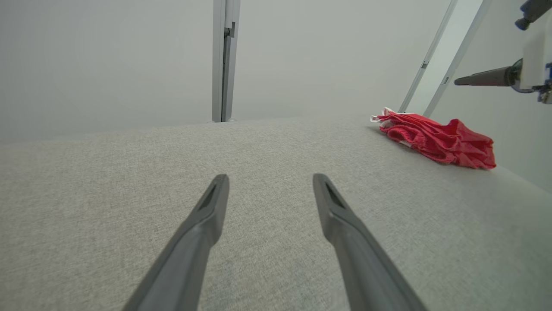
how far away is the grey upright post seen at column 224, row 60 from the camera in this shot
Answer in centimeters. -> 57.2
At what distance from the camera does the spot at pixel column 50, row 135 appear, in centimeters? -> 43.8
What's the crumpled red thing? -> A bunched-up piece of cloth, maybe clothing
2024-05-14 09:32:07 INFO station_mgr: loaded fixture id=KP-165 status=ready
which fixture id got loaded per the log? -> KP-165
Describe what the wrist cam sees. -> A gripper's two dark fingers are open over a plain grey surface, with some crumpled fabric at the right, pale panels behind it and part of another robot arm at the upper right.
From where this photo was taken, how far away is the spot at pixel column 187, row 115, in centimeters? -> 58.4
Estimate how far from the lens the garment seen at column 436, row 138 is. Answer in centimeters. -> 32.2
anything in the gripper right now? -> No, the fingers are open and nothing is between them.
